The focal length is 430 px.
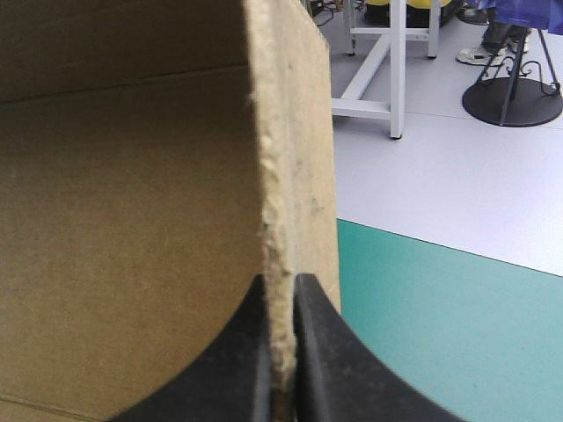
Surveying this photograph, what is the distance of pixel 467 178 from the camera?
7.203ft

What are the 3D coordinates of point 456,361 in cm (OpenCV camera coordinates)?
(23.6, 22.9, 58.6)

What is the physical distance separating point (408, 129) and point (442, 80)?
0.62m

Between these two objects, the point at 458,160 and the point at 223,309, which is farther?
the point at 458,160

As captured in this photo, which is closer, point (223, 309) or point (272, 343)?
point (272, 343)

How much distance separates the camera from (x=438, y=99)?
2.80m

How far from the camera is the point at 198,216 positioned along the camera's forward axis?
0.24m

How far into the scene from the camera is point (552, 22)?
213.5cm

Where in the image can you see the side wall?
[303,132]

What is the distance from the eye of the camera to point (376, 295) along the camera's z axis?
68.5cm

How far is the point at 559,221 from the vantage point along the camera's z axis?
1.89m

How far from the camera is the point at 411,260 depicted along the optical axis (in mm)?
726

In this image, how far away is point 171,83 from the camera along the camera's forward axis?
236 mm

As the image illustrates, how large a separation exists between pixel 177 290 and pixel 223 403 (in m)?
0.19

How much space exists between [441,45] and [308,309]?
367.8cm

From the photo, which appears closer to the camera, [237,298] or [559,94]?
[237,298]

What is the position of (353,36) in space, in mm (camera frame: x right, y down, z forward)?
(582, -1237, 3500)

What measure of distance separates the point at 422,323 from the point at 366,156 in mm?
1905
